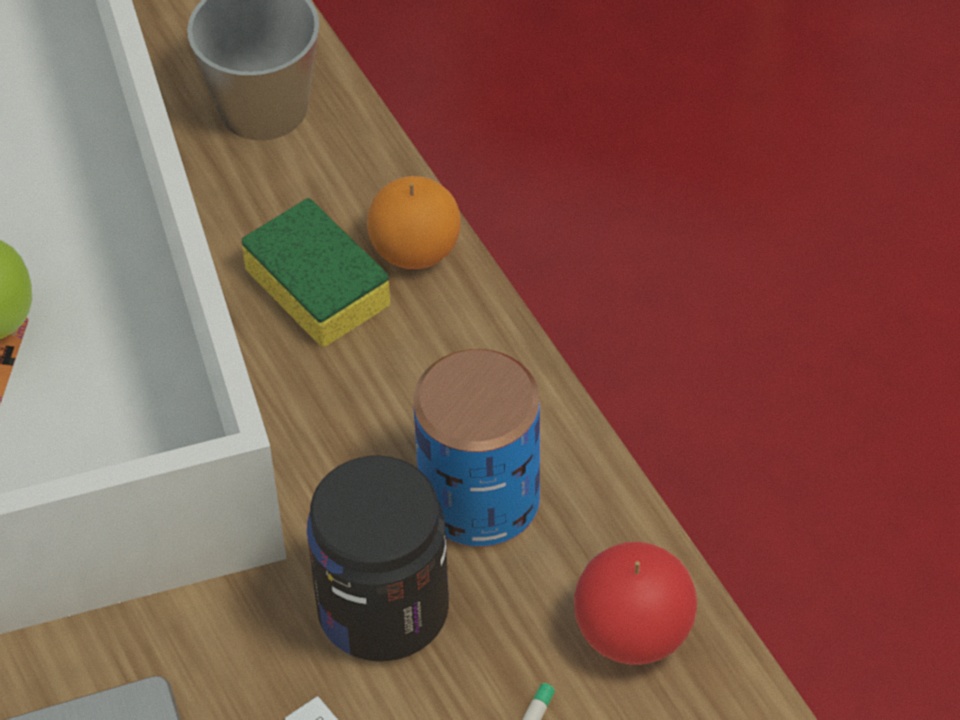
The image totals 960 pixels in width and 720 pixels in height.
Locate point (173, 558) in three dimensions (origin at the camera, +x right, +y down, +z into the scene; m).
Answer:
(-0.182, 0.118, 1.593)

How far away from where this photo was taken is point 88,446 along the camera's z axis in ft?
5.506

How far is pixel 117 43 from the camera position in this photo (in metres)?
1.777

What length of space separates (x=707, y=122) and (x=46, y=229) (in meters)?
1.291

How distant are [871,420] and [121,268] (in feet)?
3.730

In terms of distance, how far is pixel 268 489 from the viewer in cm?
156.6

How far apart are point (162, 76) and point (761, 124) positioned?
3.931ft

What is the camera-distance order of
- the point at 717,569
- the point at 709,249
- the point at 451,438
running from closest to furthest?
1. the point at 451,438
2. the point at 717,569
3. the point at 709,249

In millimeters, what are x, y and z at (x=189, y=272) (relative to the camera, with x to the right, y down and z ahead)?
(-177, -53, 1632)

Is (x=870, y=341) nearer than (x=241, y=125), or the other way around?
(x=241, y=125)

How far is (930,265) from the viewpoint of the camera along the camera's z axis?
2.819 meters

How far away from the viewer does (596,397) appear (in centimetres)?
272.6

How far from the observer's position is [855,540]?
8.584 ft

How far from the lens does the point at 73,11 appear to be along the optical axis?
6.248 feet

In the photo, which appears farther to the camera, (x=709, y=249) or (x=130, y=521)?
(x=709, y=249)

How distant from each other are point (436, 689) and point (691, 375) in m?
1.205

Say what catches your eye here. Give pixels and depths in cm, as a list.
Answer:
- sponge (316, 272): 172.0 cm
- can (480, 444): 154.4 cm

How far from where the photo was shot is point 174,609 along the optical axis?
5.279 feet
